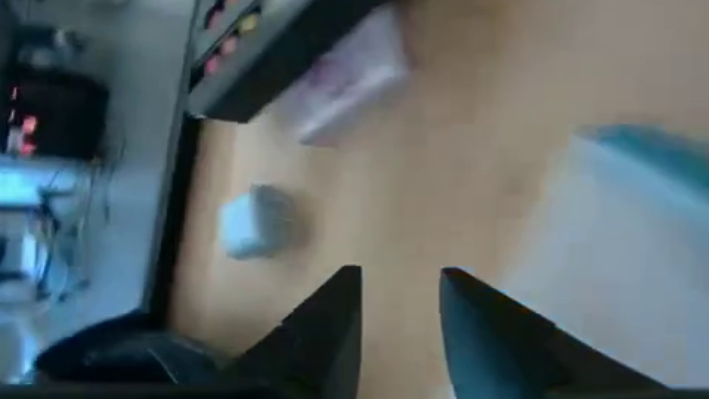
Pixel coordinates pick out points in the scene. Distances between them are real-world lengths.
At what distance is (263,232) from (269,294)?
5.6 centimetres

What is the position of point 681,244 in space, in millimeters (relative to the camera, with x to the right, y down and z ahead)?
(120, 17, 173)

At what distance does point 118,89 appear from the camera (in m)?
2.811

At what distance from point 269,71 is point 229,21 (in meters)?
0.040

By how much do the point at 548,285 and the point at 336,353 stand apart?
166mm

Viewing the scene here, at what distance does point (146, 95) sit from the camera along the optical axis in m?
2.548

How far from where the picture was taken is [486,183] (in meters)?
0.231

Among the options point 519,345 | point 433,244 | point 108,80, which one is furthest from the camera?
point 108,80

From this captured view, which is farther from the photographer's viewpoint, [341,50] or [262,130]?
[262,130]

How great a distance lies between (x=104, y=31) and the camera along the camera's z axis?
300.7cm

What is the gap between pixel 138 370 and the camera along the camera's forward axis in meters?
0.347

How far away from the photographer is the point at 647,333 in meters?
0.179

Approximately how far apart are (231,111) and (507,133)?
0.590 feet

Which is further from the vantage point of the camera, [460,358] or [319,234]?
[319,234]

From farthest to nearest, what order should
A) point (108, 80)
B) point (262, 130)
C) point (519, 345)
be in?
1. point (108, 80)
2. point (262, 130)
3. point (519, 345)

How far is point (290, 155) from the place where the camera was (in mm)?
337

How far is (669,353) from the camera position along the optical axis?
0.174 m

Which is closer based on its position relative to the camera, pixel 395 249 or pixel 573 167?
pixel 573 167

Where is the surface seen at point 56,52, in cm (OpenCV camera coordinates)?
(-190.9, -94.2, 306.8)

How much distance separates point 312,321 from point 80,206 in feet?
11.486

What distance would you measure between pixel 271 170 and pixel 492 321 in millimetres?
289

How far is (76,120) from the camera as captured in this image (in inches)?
109.90

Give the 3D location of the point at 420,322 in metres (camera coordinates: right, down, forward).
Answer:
(0.035, 0.066, 0.254)
